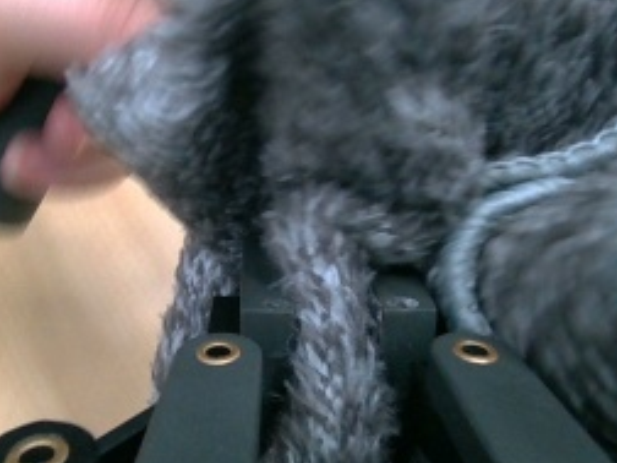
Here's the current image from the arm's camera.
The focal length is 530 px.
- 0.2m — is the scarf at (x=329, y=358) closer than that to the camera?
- yes
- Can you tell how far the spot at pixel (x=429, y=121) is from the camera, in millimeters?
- about 80mm
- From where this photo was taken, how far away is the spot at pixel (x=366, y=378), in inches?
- about 3.0in
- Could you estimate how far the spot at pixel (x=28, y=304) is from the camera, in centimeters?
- about 20.3cm
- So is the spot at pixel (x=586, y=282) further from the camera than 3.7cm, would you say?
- yes
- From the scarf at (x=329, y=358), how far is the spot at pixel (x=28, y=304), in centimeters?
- about 17.1cm
